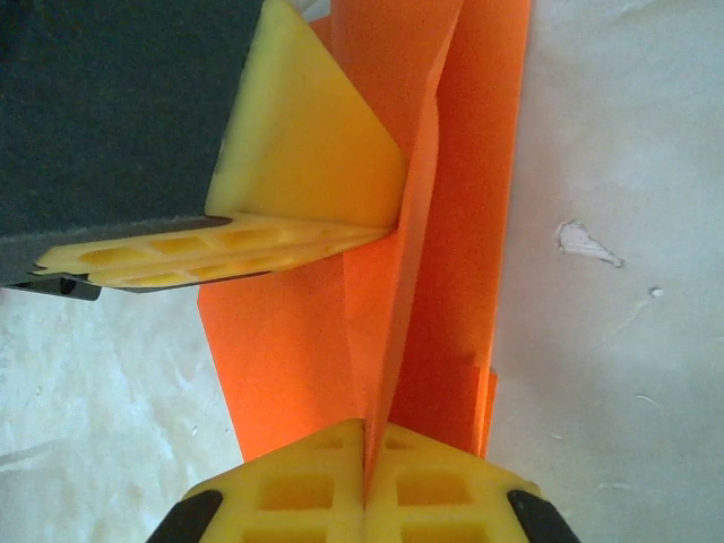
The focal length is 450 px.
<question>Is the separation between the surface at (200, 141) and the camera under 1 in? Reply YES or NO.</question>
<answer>NO</answer>
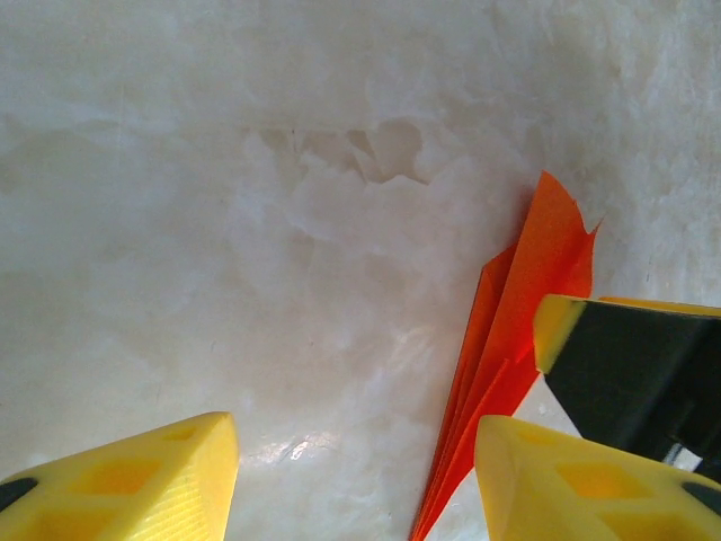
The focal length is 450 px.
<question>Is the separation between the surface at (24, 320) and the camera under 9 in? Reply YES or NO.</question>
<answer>YES</answer>
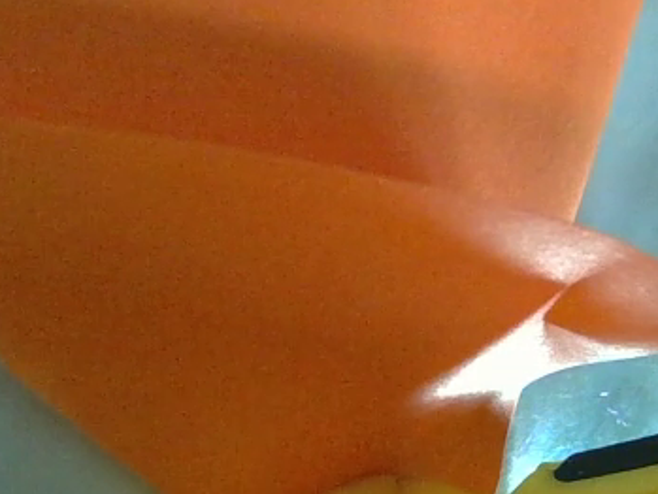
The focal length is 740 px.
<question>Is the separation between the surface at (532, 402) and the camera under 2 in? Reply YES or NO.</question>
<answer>NO</answer>
